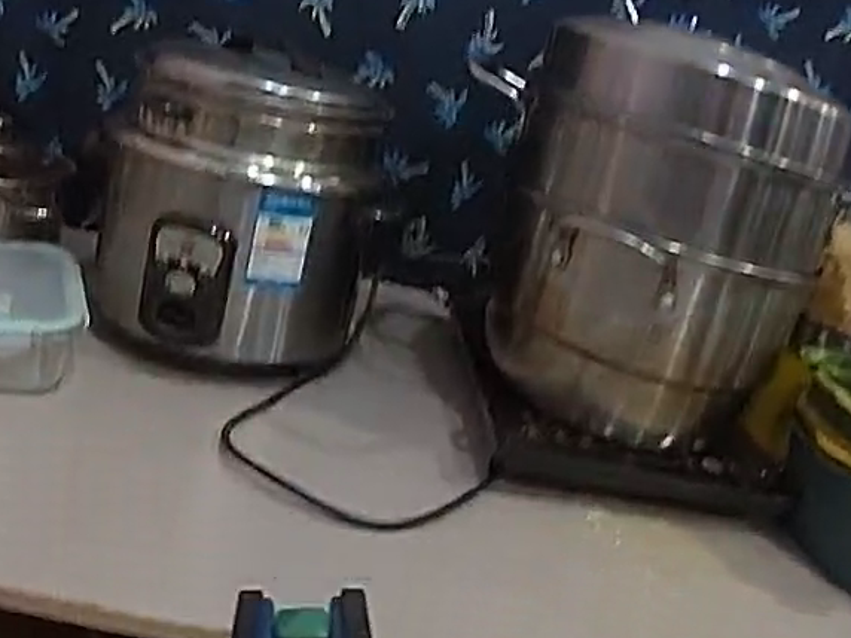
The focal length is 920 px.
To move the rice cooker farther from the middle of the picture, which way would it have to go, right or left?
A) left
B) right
A)
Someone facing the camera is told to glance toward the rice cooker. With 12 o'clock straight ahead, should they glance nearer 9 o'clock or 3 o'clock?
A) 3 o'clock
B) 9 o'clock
A)
